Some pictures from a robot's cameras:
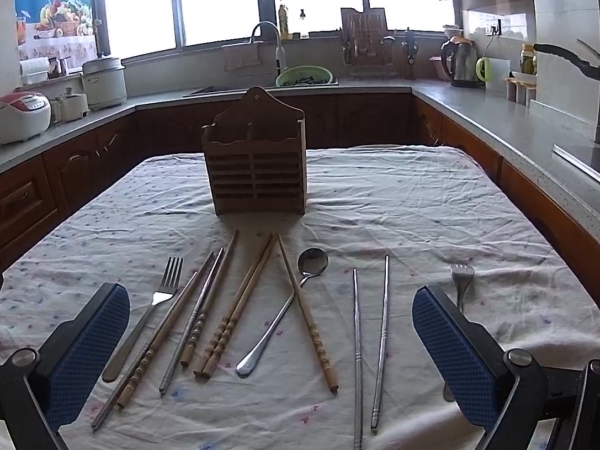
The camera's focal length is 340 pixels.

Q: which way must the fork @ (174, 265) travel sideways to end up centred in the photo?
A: Right.
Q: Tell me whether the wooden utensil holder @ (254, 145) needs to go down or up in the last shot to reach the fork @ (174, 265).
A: Down.
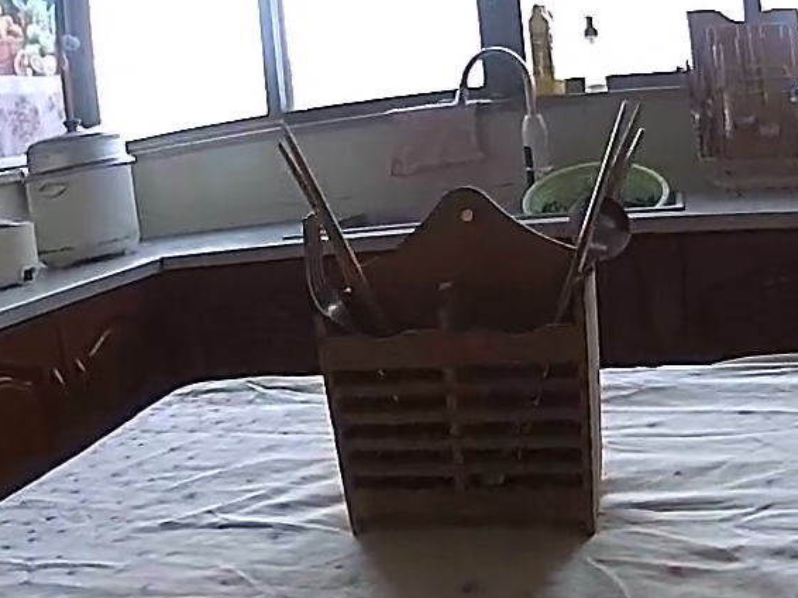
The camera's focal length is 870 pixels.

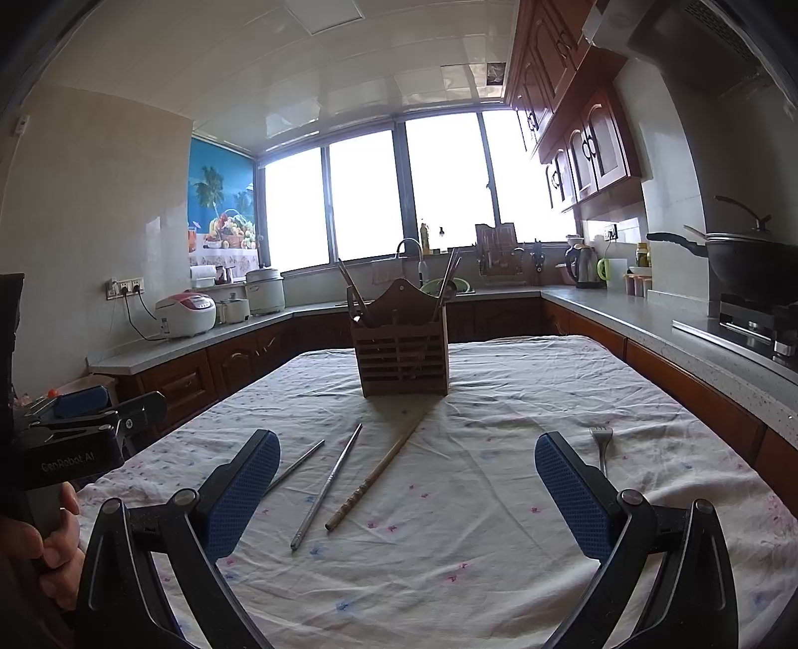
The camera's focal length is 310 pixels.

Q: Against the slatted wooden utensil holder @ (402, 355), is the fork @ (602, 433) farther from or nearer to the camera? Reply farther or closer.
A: Closer.
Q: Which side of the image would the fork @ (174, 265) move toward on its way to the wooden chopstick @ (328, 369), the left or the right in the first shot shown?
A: Right.
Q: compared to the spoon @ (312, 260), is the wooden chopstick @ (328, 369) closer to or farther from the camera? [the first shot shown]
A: Closer.
